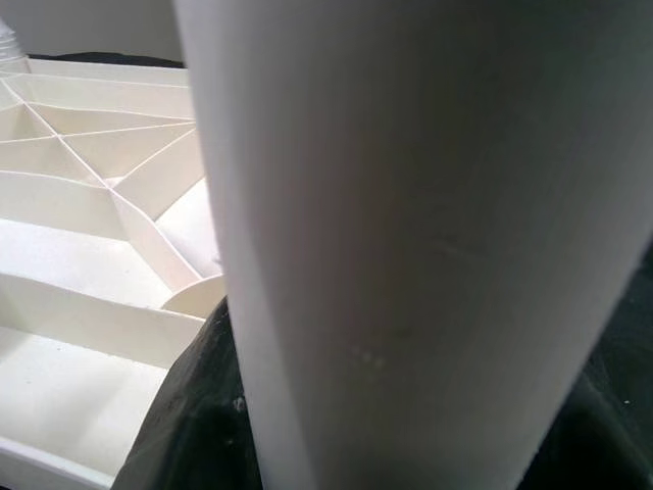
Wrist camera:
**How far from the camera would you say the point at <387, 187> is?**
4.5 cm.

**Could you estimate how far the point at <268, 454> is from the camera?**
6.3 cm.

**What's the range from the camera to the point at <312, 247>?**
5.0 cm.

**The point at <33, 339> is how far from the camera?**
17.3 cm.

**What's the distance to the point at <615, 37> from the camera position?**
4.0 cm.

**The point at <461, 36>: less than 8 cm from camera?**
Yes.

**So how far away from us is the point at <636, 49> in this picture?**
4.1 cm.

